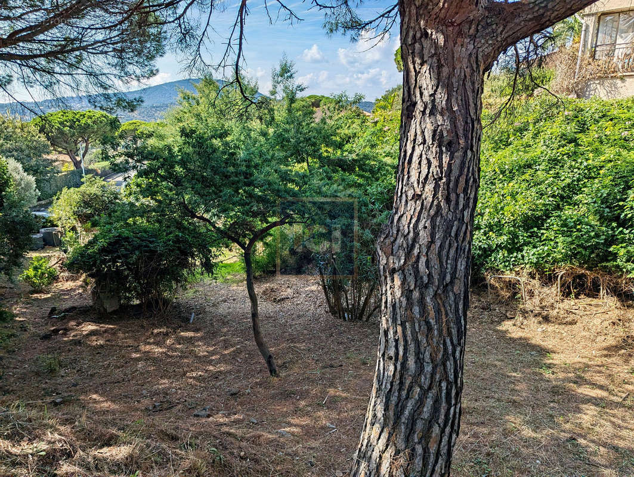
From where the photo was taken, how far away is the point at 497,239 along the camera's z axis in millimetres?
5582

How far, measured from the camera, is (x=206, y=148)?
3689 mm

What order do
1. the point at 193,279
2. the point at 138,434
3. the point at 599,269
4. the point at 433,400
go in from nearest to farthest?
the point at 433,400, the point at 138,434, the point at 599,269, the point at 193,279

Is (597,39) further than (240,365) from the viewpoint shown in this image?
Yes

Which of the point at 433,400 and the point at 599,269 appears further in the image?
the point at 599,269

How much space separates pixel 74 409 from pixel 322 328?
3345 millimetres

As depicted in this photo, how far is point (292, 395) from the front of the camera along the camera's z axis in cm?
365

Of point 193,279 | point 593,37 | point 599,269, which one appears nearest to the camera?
point 599,269

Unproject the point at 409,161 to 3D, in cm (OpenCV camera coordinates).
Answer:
(46, -38, 181)

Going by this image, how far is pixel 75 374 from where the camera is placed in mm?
3996

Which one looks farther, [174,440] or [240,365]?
[240,365]

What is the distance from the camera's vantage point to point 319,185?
12.4 feet

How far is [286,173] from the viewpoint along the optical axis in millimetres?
3746

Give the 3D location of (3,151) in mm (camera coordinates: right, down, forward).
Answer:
(-15298, -4232, 17875)

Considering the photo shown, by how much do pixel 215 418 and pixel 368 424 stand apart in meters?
1.68

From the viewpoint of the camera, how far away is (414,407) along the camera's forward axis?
180 centimetres

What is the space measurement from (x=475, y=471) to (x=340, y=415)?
112cm

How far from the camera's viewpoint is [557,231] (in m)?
5.09

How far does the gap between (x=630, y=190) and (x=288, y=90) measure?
15.5 feet

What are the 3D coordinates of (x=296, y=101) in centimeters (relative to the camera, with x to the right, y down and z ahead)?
(-31, -204, 545)

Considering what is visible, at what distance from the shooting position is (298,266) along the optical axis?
8055 mm

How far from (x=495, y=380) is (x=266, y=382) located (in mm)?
2433

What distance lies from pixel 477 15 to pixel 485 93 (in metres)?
8.61
